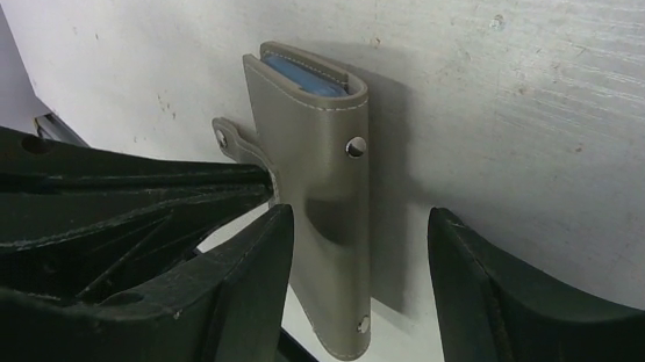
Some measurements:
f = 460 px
Which way is the grey card holder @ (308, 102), left or right of the gripper jaws?
left
How far in front of the end effector tip, along its axis, is the grey card holder in cm?
~1.6 centimeters
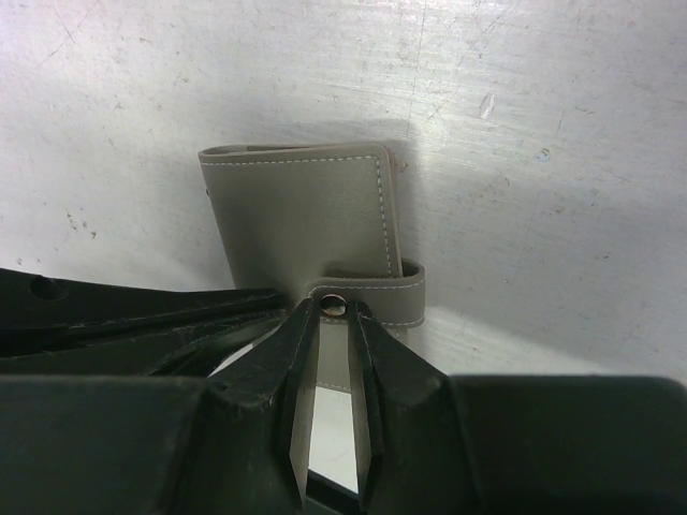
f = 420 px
How far in front of the end effector tip, along its axis, is the grey card holder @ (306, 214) in cm?
~2.3 centimeters
